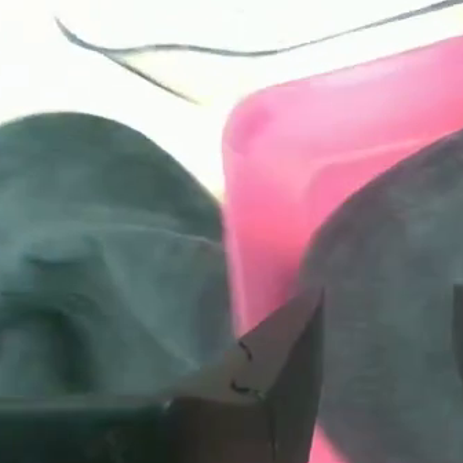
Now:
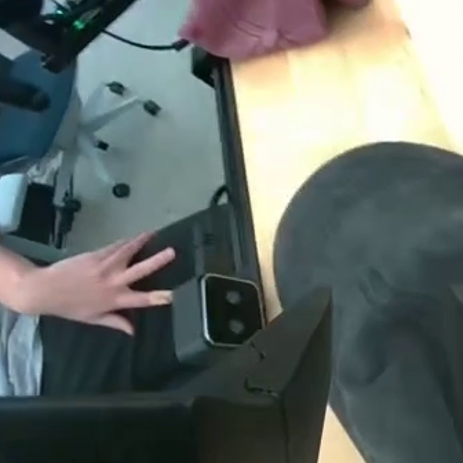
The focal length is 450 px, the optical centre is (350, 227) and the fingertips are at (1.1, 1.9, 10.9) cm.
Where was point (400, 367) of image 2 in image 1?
[18, 358]
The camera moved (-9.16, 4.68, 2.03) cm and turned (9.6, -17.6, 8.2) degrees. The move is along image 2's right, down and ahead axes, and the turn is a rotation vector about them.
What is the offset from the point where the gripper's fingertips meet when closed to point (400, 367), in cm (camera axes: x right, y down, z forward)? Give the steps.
Match in image 1: (18, 358)
Lens distortion: small
With the camera's turn undone = (18, 358) rotated by (-9.6, 17.6, -8.2) degrees = (206, 452)
Parallax in x = 206 - 400 = -194 px
Pixels from centre = 206 - 350 = -144 px
Depth = (focal length × move right - pixels from centre × move ahead) / parallax = (450 × (-9.16) - (-144) × 2.03) / (-194) = (-4122 - (-292.32)) / (-194) = -3829.68 / (-194) = 19.7 cm
Right of the camera = (x - centre x) × depth / focal length = (400 - 350) × 19.7 / 450 = 2.2 cm
Down from the camera = (y - centre y) × depth / focal length = (367 - 227) × 19.7 / 450 = 6.1 cm
From the fingertips = (right, down, depth) - fingertips = (2.2, 6.1, 19.7) - (1.1, 1.9, 10.9) = (1.1, 4.2, 8.8) cm
Is that point where the fingertips would close? no
